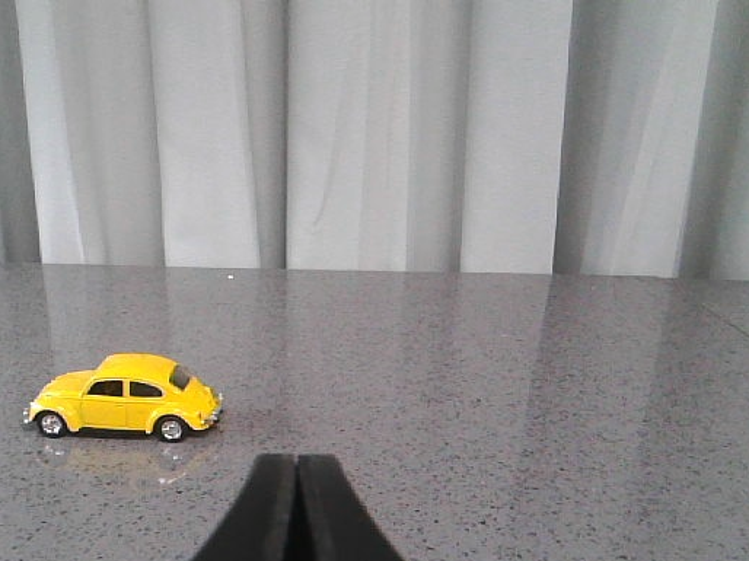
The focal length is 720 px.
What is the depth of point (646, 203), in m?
0.71
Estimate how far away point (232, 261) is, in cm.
75.9
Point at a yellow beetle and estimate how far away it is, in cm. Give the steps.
Position in the image: (136, 392)
Endpoints: (40, 392), (222, 399)
Size in pixels = sqrt((222 - 40)**2 + (399 - 392)**2) = 182 px
Physical size ~ 10.4 cm
Depth = focal length * physical size / size in pixels = 720 * 10.4 / 182 = 41.1 cm
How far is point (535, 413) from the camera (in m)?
0.45
